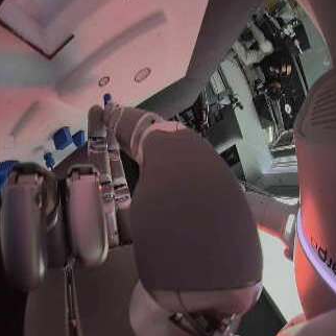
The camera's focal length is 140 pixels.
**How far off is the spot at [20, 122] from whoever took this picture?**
80 millimetres

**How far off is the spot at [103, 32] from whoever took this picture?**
71 millimetres

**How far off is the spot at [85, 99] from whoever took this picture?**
121 millimetres

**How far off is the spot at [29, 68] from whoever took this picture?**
52 millimetres

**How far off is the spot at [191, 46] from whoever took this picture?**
159 millimetres

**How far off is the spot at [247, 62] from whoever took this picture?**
1908 millimetres

